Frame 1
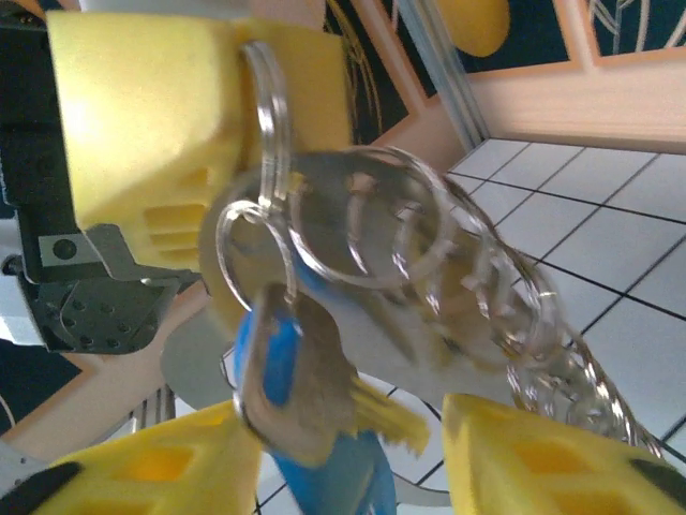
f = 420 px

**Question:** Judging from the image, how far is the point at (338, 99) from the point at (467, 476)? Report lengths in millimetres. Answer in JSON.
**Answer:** {"answer_mm": 74}

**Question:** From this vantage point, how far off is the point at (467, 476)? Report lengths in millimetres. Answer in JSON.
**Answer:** {"answer_mm": 80}

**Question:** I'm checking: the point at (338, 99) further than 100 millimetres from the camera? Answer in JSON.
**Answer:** {"answer": false}

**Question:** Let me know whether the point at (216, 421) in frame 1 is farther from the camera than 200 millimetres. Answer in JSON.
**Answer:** {"answer": false}

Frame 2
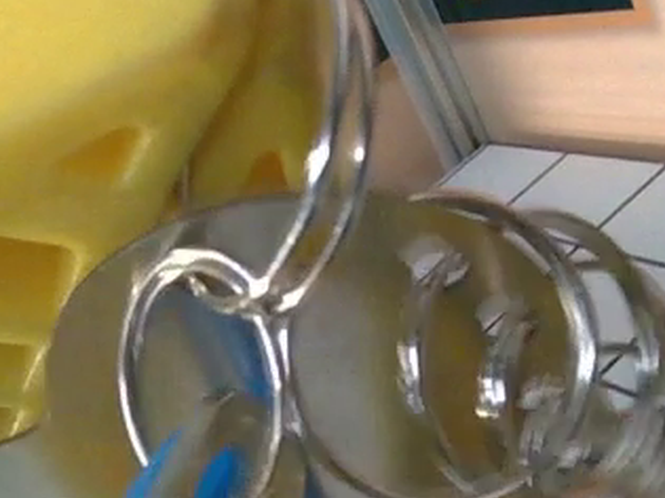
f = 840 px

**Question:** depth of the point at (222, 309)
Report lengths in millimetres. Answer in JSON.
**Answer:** {"answer_mm": 64}

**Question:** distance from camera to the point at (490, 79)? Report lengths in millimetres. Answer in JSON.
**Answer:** {"answer_mm": 792}

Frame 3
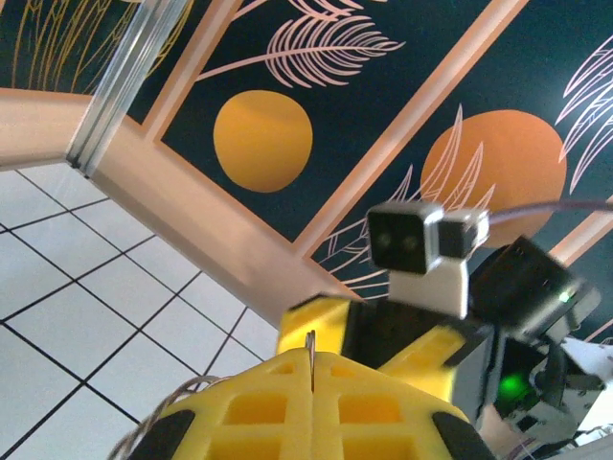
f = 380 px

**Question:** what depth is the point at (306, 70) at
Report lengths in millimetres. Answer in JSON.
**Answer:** {"answer_mm": 619}

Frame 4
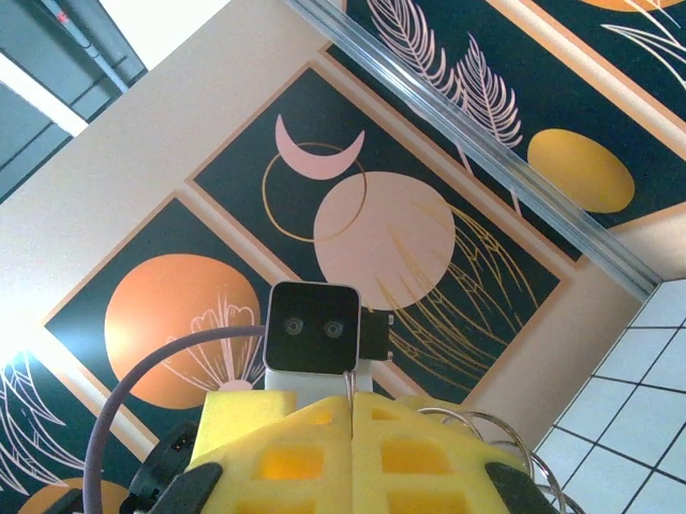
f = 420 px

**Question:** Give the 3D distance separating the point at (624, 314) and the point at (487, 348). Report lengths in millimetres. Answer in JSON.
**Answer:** {"answer_mm": 253}

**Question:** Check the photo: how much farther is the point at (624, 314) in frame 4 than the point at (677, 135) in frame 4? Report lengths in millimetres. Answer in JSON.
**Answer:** {"answer_mm": 234}

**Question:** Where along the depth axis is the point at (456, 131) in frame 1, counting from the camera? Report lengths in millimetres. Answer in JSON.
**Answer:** {"answer_mm": 795}

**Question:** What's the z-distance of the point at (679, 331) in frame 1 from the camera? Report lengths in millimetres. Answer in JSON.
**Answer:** {"answer_mm": 334}

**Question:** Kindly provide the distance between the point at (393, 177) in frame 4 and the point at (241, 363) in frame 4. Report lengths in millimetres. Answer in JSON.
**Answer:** {"answer_mm": 421}

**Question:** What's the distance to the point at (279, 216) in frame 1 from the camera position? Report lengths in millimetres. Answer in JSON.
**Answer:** {"answer_mm": 61}

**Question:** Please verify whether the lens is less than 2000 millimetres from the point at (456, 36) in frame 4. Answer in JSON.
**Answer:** {"answer": true}

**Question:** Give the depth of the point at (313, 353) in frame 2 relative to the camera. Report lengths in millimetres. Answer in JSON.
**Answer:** {"answer_mm": 68}

